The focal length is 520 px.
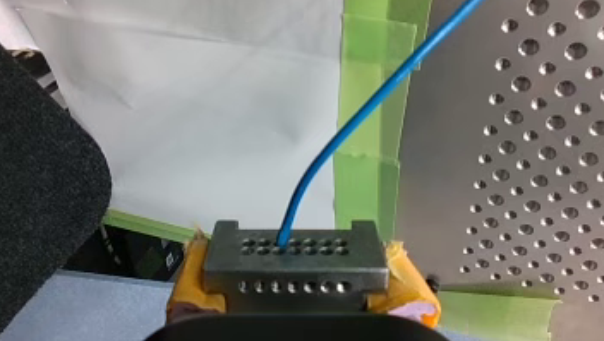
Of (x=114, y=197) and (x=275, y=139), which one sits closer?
(x=275, y=139)

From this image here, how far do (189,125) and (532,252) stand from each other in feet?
0.816

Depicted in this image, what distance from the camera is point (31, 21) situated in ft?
1.301

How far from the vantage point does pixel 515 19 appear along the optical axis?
0.246m

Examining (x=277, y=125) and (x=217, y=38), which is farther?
(x=277, y=125)

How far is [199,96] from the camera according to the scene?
357 mm

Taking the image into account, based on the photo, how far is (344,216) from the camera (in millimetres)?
376

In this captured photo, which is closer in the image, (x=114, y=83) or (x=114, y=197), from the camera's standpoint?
(x=114, y=83)

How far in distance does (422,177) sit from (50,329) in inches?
15.47

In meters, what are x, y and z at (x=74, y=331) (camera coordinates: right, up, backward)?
(-0.219, -0.155, -0.487)

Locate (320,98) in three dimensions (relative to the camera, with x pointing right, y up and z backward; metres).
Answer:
(0.011, 0.044, -0.316)

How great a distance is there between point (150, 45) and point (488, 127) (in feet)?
0.731

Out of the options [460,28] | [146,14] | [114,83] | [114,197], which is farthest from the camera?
[114,197]

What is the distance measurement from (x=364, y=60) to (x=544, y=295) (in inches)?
8.11

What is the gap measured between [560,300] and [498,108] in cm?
15.8

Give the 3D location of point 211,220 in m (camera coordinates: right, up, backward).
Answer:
(-0.077, -0.043, -0.437)

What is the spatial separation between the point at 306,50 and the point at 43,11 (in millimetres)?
218

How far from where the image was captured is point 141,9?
0.336m

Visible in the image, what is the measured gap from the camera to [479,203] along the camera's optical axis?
1.057ft

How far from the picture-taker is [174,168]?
415 millimetres

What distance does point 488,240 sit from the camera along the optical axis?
1.129 ft

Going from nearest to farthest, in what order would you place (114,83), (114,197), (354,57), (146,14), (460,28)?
(460,28) < (354,57) < (146,14) < (114,83) < (114,197)

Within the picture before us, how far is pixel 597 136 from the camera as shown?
0.267 metres
